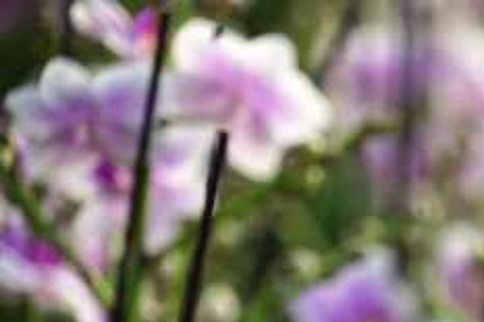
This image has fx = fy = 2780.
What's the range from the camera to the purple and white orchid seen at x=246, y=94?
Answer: 1171 mm
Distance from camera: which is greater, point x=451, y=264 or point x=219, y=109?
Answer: Point x=451, y=264
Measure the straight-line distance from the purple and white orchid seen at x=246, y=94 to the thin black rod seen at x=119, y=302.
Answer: 127 mm
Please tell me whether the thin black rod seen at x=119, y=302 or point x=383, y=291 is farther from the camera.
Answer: Point x=383, y=291
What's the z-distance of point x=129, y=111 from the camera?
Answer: 1135 mm
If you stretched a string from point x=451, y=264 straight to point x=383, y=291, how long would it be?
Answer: 83 mm
